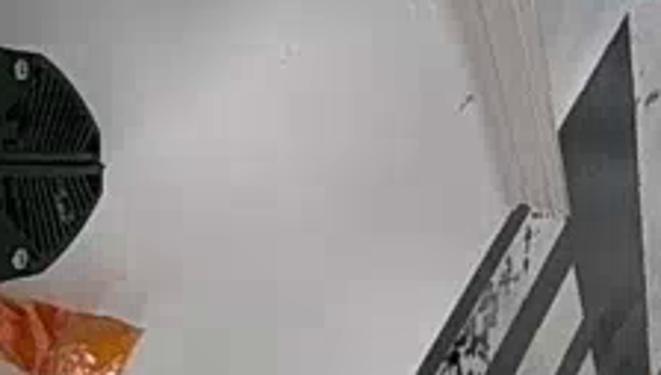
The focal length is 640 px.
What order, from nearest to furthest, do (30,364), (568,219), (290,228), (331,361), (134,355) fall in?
(30,364) → (134,355) → (290,228) → (331,361) → (568,219)

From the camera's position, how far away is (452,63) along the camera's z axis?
408mm

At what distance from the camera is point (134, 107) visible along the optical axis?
242 millimetres

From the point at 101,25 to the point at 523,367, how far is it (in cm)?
308.4

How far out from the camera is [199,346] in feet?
0.99

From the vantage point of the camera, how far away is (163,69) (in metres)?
0.25

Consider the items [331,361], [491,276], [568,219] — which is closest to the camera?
[331,361]

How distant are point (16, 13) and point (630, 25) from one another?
3.17 meters

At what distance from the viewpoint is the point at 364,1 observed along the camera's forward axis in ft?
1.08

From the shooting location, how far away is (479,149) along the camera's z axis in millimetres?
466

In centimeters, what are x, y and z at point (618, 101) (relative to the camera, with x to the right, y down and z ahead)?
(136.0, -40.9, 308.7)

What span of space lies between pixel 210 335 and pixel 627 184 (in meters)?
3.66

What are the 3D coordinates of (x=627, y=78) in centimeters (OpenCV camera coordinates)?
(141.2, -52.5, 310.3)

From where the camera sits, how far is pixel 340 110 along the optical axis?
13.27 inches

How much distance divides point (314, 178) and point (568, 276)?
310.6cm

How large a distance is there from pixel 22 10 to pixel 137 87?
2.03 inches

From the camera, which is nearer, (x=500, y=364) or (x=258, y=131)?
(x=258, y=131)

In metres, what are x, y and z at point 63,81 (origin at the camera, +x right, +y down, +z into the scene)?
(-0.083, -0.033, 0.194)

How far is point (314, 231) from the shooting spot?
0.34 meters

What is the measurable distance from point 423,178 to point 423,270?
69 millimetres

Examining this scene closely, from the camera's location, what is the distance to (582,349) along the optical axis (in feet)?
12.15

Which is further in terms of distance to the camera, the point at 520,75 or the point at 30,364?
the point at 520,75

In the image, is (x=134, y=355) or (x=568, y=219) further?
(x=568, y=219)
